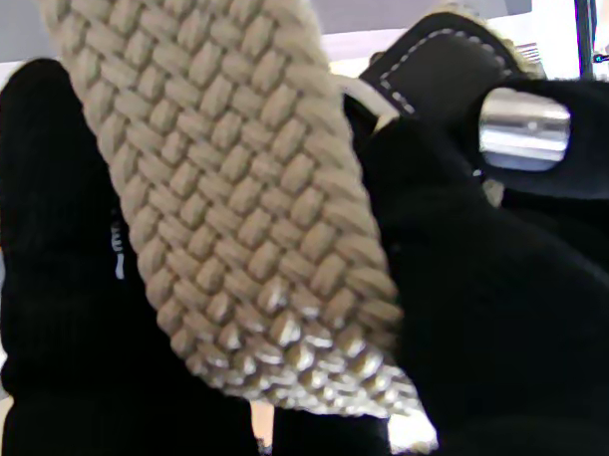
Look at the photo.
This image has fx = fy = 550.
Can you estimate how far the spot at (238, 231) is from the braid at pixel (227, 151)?
Answer: 0.011 meters
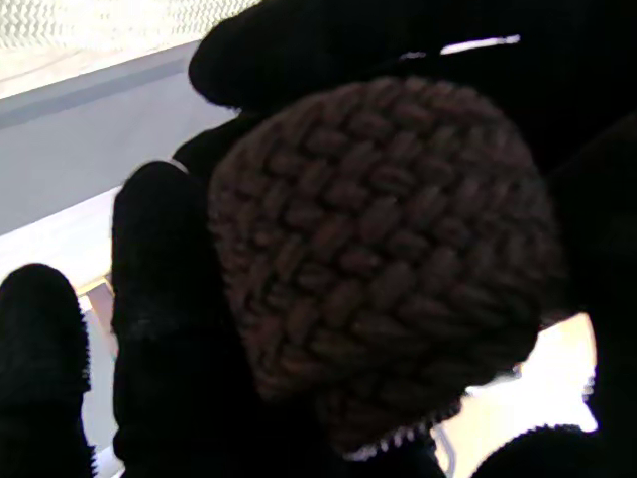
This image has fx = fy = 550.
Can you estimate how far the spot at (91, 69) is from the spot at (446, 294)?
a. 0.213 meters
b. 0.413 meters
Answer: b.
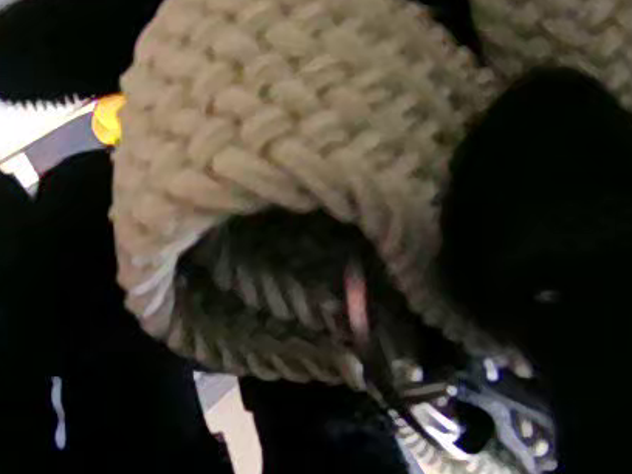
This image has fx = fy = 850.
Can you estimate how far the spot at (439, 327) is from the belt at pixel (298, 129)?
a. 0.053 meters
b. 0.026 meters
Answer: b.
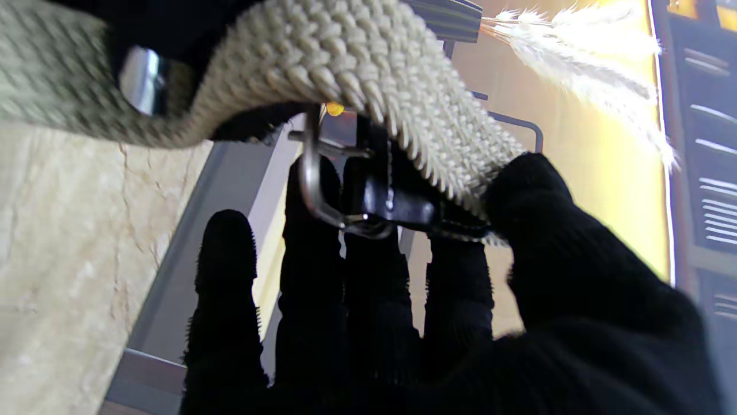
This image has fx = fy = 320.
Can you estimate how far the spot at (264, 169) is from the spot at (22, 366)?
a. 0.531 meters
b. 1.747 meters
c. 0.963 meters
d. 0.293 meters
Answer: d.
